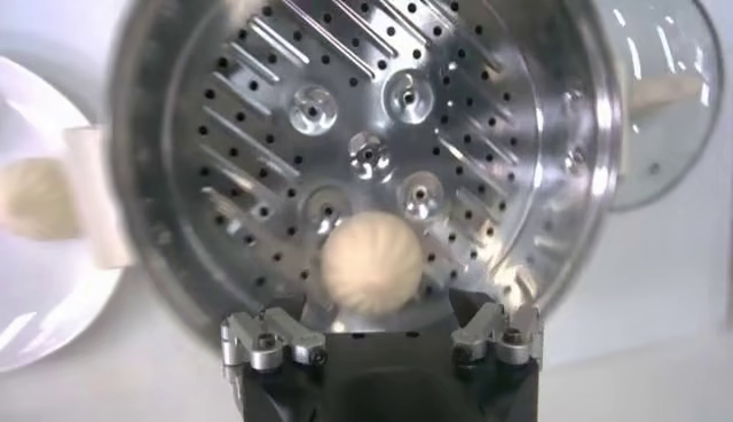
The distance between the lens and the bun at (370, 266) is 25.3 cm.
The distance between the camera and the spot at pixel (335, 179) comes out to 28.4 cm.
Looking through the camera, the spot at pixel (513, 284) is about 28.2 cm away.
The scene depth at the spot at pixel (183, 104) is 25.2 cm.
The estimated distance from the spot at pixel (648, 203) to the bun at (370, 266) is 45.9 cm.
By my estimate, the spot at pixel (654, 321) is 55.0 cm from the camera.
